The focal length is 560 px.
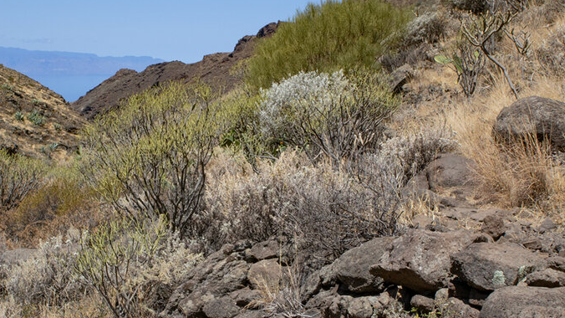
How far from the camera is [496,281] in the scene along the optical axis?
10.1ft

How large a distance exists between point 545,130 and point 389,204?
83.4 inches

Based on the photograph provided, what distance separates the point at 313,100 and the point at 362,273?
4.78 metres

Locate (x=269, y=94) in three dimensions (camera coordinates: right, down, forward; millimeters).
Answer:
(-250, -1112, 9835)

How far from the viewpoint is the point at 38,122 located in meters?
27.6

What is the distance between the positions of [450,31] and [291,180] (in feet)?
37.7

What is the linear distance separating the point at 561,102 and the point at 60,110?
3063cm

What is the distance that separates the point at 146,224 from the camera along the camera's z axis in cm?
605

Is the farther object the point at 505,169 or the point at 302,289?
the point at 505,169

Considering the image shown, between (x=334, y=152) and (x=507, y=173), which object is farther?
(x=334, y=152)

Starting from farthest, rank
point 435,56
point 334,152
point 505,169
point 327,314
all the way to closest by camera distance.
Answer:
point 435,56 → point 334,152 → point 505,169 → point 327,314

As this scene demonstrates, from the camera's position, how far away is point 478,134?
644cm

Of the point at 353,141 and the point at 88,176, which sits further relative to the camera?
the point at 88,176

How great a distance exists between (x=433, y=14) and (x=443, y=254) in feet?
45.6

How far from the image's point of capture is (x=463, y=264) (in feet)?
10.6

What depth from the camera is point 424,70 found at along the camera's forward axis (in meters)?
12.9

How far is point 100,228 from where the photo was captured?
5.70 meters

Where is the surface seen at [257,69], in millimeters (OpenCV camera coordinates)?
(-660, -2179, 13809)

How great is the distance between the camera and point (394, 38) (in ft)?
48.6

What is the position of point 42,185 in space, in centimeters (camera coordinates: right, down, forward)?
(-461, 51, 1034)

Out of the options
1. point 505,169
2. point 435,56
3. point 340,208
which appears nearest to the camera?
point 340,208

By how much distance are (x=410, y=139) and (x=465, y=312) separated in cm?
377

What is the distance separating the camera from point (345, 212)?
4.47 metres
